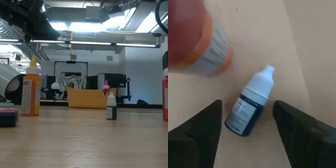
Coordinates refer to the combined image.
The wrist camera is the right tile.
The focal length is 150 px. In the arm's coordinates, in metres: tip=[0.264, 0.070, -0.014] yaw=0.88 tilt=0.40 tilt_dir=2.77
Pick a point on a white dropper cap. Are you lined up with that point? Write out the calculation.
White dropper cap: pixel (261, 84)
Where the gripper would land: (251, 109)
Error right in the image ≈ 0.007 m
Error up in the image ≈ 0.019 m
Image right, in the arm's axes = (cos(yaw), sin(yaw)) = (cos(0.88), sin(0.88)) = (0.637, 0.771)
Image up, in the arm's axes = (-sin(yaw), cos(yaw)) = (-0.771, 0.637)
Move = error right × image right + error up × image up = 0.007 × (0.637, 0.771) + 0.019 × (-0.771, 0.637) = (-0.010, 0.017) m
Target = tip + move = (0.264, 0.070) + (-0.010, 0.017) = (0.254, 0.087) m
Length of the move = √((-0.010)² + 0.017²) = 0.01972 m
Lined up (within 0.02 m)? 0.01972 < 0.02, so yes
